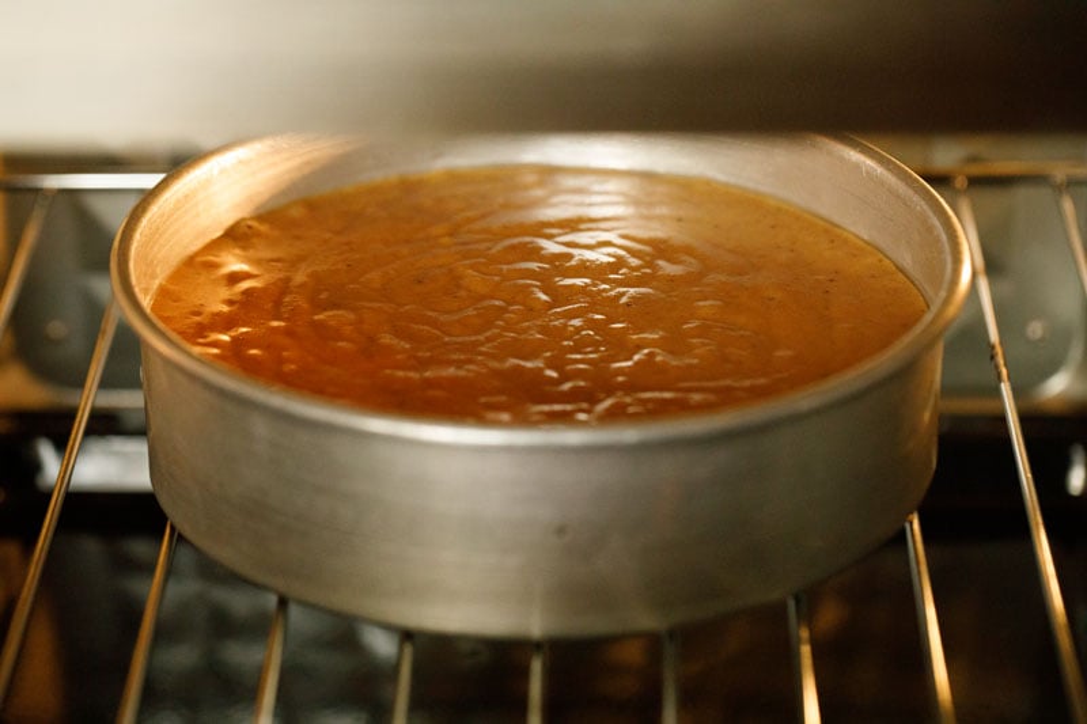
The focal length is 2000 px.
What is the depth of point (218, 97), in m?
0.469
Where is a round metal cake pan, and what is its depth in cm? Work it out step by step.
Location: (540, 481)
Endpoints: (152, 433), (934, 413)
Size in the image = √((934 − 152)² + (433 − 413)²) = 782 px
True size ≈ 22.4 cm
Depth = focal length × true size ÷ size in the image = 2000 × 22.4 ÷ 782 = 57.3 cm
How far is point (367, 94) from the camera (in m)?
0.468
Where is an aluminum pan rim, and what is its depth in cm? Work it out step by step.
Location: (531, 432)
Endpoints: (131, 323), (939, 337)
Size in the image = √((939 − 131)² + (337 − 323)²) = 808 px
True size ≈ 22.7 cm
Depth = focal length × true size ÷ size in the image = 2000 × 22.7 ÷ 808 = 56.2 cm
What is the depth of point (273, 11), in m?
0.480
